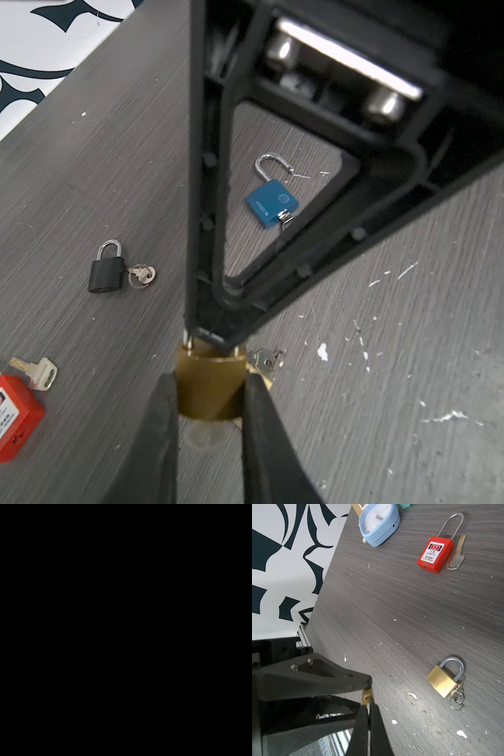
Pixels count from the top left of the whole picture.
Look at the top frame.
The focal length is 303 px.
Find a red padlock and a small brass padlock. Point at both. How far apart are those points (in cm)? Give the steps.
Red padlock: at (5, 415), depth ≈ 23.4 cm
Small brass padlock: at (209, 391), depth ≈ 8.8 cm
Difference across the image ≈ 18.4 cm
Depth difference = 23.4 - 8.8 = 14.6 cm
Straight-line distance = sqrt(difference across the image^2 + depth difference^2) = sqrt(18.4^2 + 14.6^2) = 23.5 cm
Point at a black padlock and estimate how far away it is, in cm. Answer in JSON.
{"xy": [106, 274], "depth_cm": 28.8}
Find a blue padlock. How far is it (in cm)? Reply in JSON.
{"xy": [272, 204], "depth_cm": 28.1}
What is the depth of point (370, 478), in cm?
18.4
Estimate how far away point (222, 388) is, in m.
0.088
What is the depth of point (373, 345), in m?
0.218
